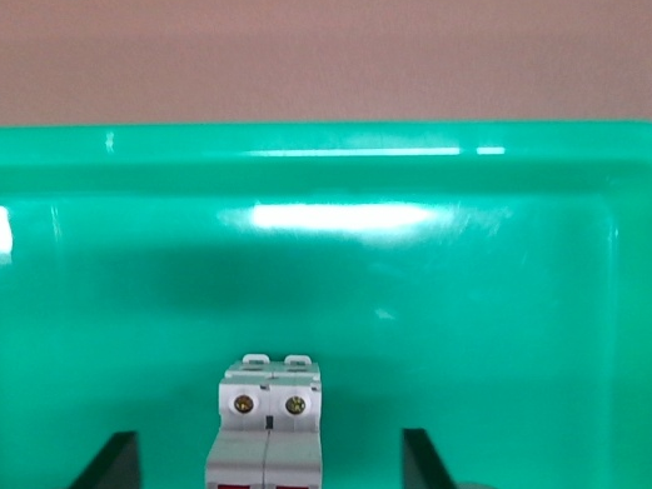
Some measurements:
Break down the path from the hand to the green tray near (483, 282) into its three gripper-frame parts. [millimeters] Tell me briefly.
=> About 88 millimeters right, 48 millimeters up and 46 millimeters forward.
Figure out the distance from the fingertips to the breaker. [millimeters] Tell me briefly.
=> Around 13 millimeters, I'd say.
